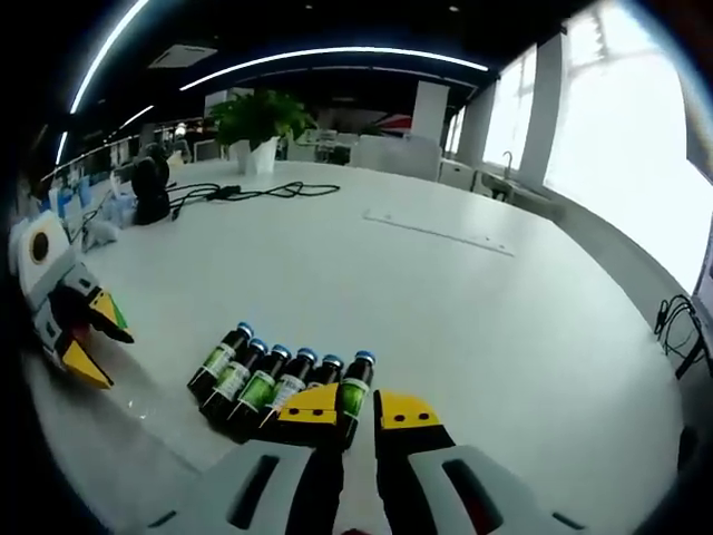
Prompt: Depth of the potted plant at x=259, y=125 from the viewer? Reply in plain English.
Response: I'd estimate 56.2 cm.

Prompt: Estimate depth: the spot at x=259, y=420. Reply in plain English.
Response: It's roughly 10.4 cm from the lens.

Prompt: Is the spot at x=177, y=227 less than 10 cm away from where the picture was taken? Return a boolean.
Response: false

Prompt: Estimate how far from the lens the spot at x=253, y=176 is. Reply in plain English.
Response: Roughly 66.2 cm from the viewpoint.

